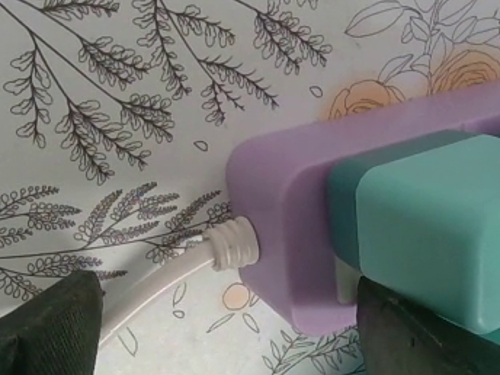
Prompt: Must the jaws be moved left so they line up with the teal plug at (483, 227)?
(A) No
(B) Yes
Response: A

